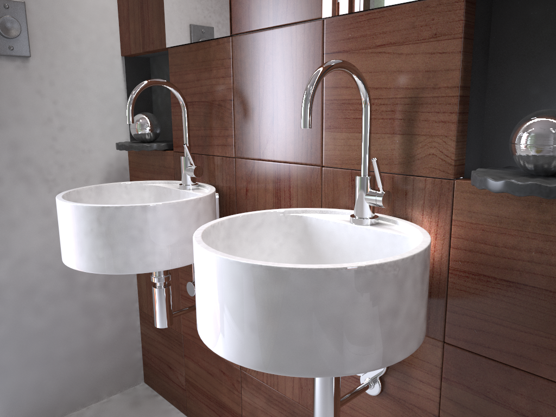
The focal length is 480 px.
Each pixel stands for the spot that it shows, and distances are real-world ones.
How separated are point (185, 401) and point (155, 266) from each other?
794 mm

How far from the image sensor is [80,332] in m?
1.74

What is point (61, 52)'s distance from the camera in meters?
1.56

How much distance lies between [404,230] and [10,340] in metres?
1.36

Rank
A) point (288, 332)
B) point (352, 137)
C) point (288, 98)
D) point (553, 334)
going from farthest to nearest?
point (288, 98) → point (352, 137) → point (553, 334) → point (288, 332)

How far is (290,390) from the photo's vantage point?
129 centimetres

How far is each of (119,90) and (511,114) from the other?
1.32m

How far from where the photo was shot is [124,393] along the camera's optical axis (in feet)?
6.17

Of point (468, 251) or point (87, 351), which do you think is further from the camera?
point (87, 351)

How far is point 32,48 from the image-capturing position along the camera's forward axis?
150 cm

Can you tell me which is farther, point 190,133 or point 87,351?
point 87,351

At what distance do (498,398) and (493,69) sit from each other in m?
0.61

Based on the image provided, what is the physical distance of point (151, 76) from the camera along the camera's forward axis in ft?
5.90

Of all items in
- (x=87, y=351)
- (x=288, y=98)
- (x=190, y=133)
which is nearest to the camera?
(x=288, y=98)

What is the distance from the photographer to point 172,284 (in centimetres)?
167

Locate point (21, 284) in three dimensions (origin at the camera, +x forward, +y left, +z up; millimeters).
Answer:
(1579, 841, -250)

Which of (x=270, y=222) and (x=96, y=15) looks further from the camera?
(x=96, y=15)

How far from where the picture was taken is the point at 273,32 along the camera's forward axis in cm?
114

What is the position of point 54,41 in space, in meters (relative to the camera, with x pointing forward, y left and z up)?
(1.55, 0.72, 0.54)

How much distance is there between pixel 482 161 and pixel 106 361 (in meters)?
1.53

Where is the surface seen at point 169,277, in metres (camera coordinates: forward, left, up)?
(1.38, 0.31, -0.20)

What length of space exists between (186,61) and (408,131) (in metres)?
0.77

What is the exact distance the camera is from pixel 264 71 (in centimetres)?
119
